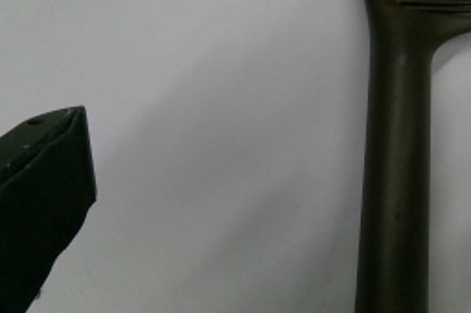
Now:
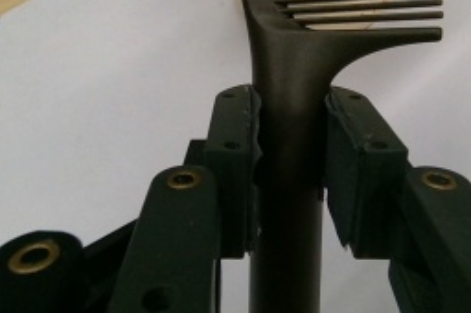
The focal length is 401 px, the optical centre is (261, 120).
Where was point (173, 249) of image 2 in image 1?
on the gripper
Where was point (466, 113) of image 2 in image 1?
out of view
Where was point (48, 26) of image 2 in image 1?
out of view
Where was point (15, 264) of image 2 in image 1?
on the gripper
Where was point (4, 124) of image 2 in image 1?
out of view
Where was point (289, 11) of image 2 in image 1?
moved
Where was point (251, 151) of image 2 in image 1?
on the gripper
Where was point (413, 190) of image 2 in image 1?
on the gripper
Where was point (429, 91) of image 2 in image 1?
out of view
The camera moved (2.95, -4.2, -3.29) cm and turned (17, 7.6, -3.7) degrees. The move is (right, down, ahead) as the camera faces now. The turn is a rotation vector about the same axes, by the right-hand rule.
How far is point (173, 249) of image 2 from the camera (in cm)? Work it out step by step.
Match in image 1: it moves with the camera, so can't triangulate
Depth by eye ≈ 5.6 cm
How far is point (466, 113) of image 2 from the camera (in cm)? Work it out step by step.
Match in image 1: out of view, so can't triangulate
Depth by eye ≈ 20.4 cm
